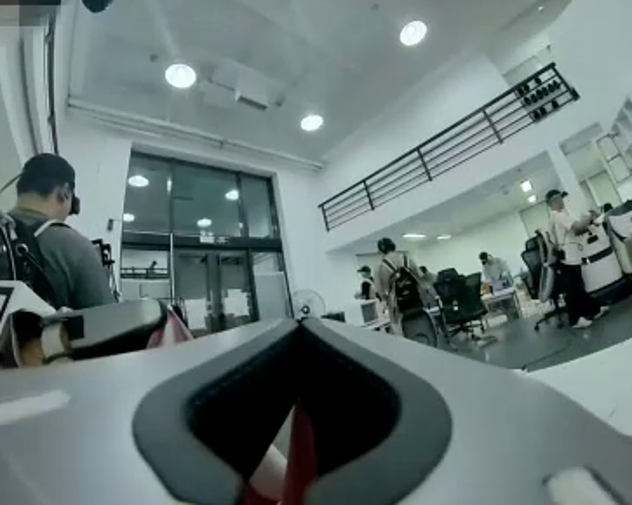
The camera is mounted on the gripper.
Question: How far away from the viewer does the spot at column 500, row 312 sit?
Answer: I'd say 4.60 m.

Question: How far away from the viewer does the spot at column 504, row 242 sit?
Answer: I'd say 7.10 m.

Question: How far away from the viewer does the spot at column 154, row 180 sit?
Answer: I'd say 4.80 m.

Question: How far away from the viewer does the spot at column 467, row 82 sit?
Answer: I'd say 4.19 m.

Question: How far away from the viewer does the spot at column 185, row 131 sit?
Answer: I'd say 4.77 m.

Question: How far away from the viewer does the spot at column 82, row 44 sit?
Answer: I'd say 2.46 m.

